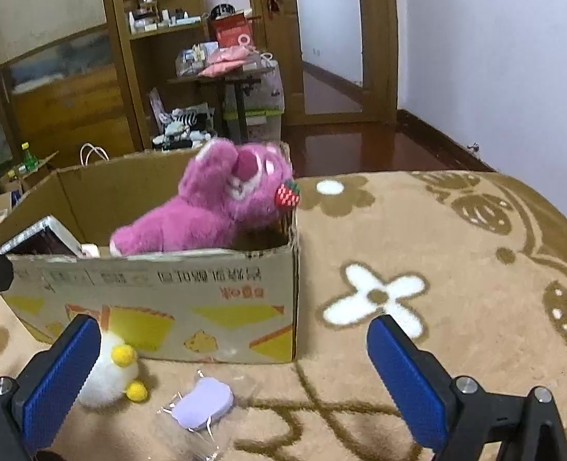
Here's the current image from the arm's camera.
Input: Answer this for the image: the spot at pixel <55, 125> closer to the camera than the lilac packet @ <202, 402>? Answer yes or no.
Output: No
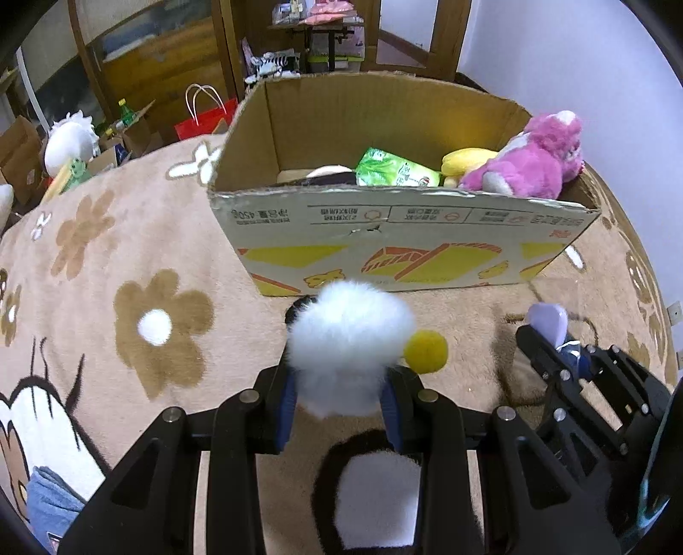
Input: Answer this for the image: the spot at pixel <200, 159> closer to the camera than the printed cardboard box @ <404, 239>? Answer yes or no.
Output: No
